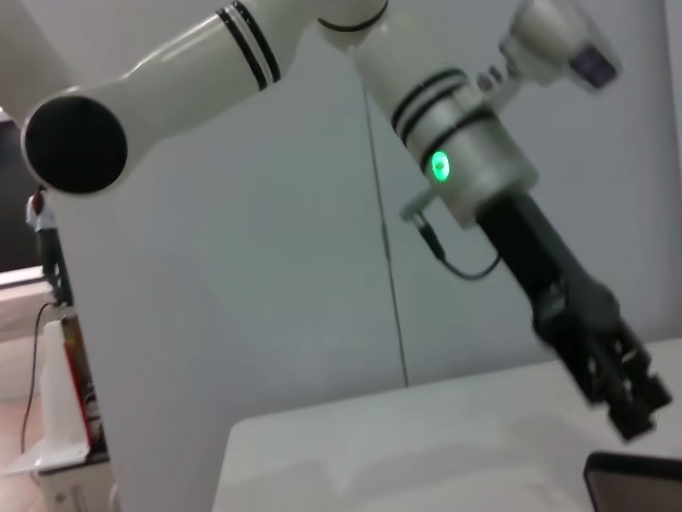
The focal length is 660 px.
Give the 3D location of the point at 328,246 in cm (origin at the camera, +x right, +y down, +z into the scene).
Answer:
(-1.5, -1.1, 80.8)

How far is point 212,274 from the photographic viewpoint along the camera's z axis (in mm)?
811

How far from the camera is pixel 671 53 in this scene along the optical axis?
76.4 cm

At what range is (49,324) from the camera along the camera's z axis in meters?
2.099

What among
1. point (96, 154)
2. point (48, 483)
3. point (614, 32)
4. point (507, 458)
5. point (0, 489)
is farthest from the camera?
point (0, 489)

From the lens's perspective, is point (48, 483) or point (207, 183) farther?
point (48, 483)

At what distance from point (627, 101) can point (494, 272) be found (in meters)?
0.255

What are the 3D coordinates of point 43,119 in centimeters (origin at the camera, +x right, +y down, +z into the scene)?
(-18.1, -8.3, 40.8)

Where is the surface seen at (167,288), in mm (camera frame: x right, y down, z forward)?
(-211, 39, 812)

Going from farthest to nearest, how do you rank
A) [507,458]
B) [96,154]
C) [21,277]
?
[21,277] > [507,458] > [96,154]

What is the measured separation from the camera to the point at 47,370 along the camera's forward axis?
214.0 centimetres

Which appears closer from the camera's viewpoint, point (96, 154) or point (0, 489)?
point (96, 154)

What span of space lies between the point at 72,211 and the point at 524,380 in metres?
0.564

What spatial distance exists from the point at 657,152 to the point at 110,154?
0.650m

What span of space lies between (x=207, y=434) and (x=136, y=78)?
536 mm

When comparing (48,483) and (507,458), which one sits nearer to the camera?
(507,458)

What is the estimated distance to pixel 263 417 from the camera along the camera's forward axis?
30.22 inches

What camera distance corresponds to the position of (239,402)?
838 millimetres

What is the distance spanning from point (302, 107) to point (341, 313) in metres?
0.254

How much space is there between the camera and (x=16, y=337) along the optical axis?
4.397 m

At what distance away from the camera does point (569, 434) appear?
61.6 centimetres

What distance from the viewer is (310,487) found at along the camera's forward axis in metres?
0.585

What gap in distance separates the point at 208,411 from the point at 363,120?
41.0 centimetres
